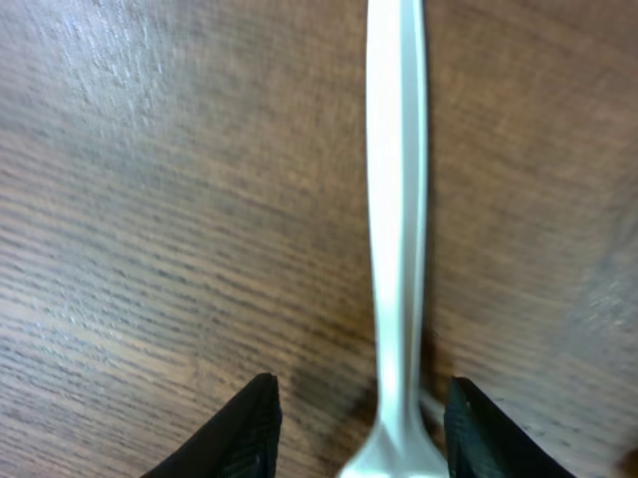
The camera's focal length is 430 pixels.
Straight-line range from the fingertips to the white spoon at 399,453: 0.019 metres.
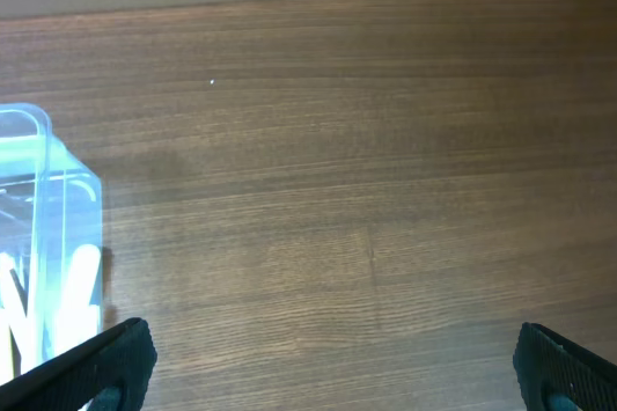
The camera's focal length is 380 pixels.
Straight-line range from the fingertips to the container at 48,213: 0.244 metres.
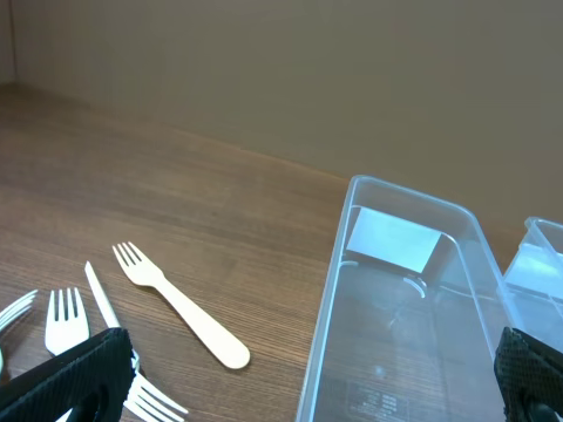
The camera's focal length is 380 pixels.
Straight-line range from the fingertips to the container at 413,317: 0.310 metres.
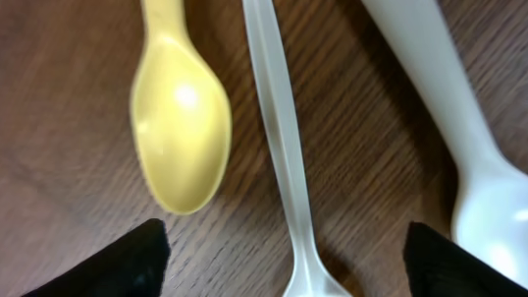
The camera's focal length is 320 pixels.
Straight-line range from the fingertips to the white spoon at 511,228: 0.074 metres.
